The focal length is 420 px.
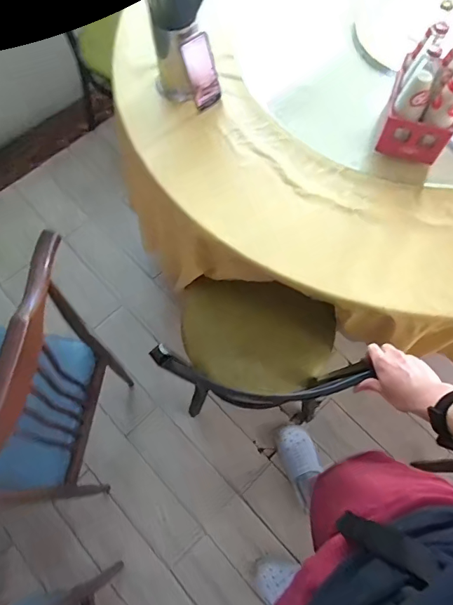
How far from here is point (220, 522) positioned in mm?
1365

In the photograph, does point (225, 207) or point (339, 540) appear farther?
point (225, 207)

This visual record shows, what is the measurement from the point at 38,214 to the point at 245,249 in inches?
49.33

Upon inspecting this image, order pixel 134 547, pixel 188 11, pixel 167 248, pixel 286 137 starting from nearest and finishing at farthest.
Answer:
pixel 188 11
pixel 286 137
pixel 167 248
pixel 134 547

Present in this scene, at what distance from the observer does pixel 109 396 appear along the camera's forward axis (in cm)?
148.5

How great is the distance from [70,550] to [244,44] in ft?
6.129

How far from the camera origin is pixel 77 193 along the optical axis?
1843 millimetres

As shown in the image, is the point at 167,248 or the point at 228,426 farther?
the point at 228,426

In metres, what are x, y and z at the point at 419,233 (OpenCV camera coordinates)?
(0.404, -0.144, 0.883)

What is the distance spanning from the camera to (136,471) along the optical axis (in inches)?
56.47

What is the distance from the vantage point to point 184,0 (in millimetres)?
812

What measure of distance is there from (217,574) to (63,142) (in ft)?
5.969

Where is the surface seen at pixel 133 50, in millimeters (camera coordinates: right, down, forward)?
(-241, -654, 1096)

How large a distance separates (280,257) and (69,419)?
2.144ft

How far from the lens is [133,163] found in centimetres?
103.6

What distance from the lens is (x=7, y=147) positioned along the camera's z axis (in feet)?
5.943

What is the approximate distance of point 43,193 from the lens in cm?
181.7

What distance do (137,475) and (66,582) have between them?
0.365 m

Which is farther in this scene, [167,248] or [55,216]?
[55,216]

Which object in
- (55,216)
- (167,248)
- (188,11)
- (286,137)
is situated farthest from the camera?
(55,216)

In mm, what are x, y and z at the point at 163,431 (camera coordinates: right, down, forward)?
(-221, 448, 1472)

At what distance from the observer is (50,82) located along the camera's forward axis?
211.7 cm

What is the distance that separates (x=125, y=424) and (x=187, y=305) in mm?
563
